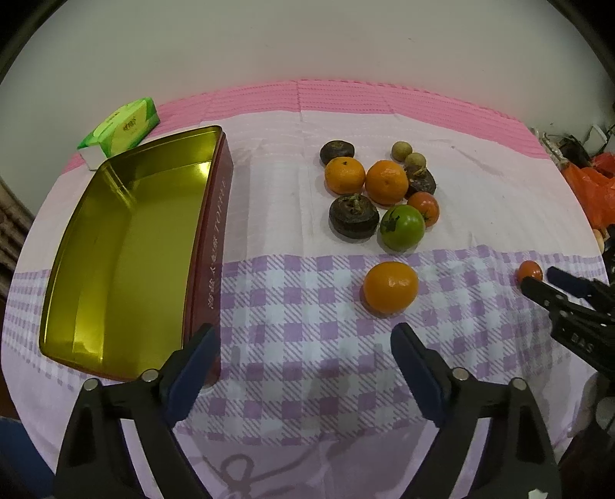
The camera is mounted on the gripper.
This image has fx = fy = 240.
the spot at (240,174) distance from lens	21.9 centimeters
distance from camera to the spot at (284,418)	12.5 centimeters
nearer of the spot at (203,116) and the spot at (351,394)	the spot at (351,394)
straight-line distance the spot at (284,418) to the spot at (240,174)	21.4 centimeters
